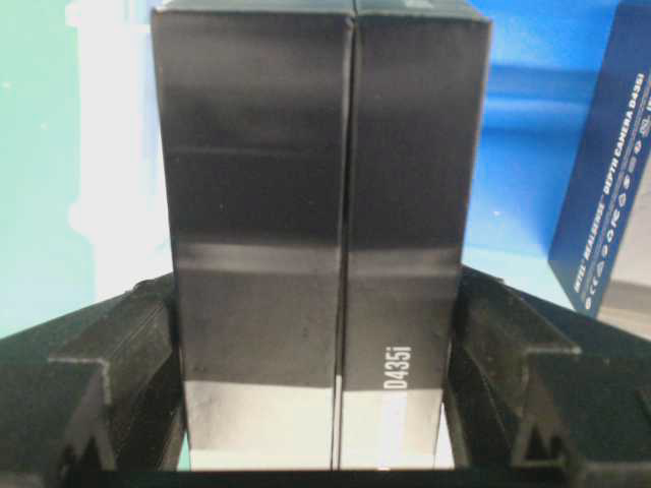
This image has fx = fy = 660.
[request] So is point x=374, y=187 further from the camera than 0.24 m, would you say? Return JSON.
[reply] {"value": false}
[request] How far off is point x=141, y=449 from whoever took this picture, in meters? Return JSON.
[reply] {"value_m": 0.118}
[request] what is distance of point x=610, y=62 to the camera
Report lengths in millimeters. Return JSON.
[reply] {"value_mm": 326}
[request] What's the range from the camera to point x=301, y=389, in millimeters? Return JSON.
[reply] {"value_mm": 125}
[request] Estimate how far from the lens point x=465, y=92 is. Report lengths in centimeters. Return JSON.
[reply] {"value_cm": 9.7}
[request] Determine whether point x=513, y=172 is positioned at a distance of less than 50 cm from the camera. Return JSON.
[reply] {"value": true}
